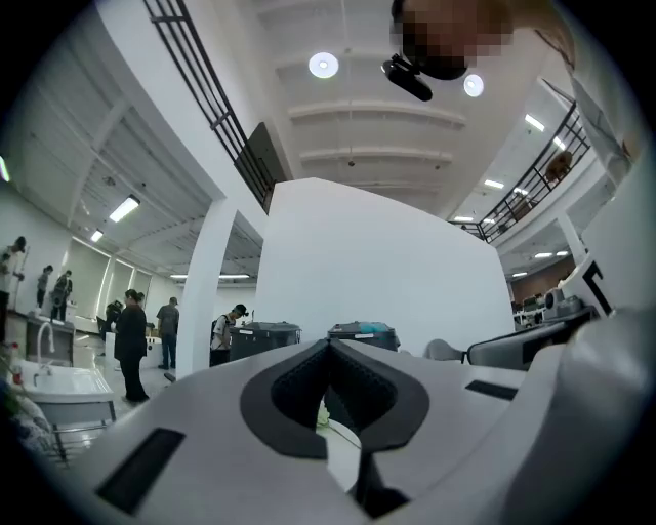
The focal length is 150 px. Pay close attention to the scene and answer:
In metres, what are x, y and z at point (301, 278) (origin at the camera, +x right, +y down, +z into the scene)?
(-0.342, 0.196, 2.131)

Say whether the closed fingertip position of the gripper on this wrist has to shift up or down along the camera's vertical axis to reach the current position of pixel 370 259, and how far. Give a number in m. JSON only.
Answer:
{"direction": "up", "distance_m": 0.116}

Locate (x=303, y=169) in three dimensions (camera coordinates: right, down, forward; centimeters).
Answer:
(-83.7, -352.4, 521.5)

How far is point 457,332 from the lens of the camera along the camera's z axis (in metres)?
1.661

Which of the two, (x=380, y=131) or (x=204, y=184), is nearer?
(x=204, y=184)

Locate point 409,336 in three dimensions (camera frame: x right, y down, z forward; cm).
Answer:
(105.7, 92.5, 173.6)

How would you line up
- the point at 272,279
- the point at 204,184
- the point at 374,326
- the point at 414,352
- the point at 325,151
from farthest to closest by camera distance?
1. the point at 325,151
2. the point at 272,279
3. the point at 414,352
4. the point at 204,184
5. the point at 374,326

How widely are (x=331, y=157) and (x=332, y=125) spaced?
109.8 cm

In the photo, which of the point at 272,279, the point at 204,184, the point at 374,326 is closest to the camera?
the point at 374,326

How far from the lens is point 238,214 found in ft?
5.907

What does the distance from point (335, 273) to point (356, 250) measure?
45.0 cm

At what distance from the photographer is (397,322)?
182.2cm

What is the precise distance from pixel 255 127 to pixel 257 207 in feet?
6.286

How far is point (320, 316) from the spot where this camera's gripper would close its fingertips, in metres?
1.930

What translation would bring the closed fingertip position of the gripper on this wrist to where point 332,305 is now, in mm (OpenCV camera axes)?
(71, 476, 1864)

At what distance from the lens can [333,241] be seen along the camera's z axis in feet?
7.513

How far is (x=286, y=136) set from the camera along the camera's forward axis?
135.37 inches

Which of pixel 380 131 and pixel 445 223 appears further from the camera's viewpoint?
pixel 380 131

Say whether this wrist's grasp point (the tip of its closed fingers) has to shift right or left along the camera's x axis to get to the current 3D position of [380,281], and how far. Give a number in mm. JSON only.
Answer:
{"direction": "right", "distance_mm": 726}

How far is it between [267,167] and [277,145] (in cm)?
194.8

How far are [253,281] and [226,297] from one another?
1159 mm

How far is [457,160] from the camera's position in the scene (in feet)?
13.308

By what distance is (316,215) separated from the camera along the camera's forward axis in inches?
97.88

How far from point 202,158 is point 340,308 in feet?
7.435

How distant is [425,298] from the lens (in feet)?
6.174

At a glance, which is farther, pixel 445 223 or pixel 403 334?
pixel 445 223

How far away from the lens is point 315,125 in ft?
12.274
